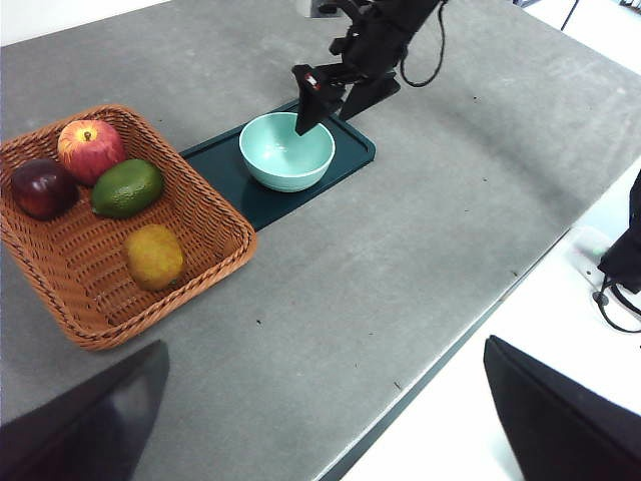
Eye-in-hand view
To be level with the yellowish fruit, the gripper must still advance 317 mm.
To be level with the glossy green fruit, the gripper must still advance 386 mm.
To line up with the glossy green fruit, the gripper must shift left.
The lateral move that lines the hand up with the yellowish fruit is 174 mm to the left.
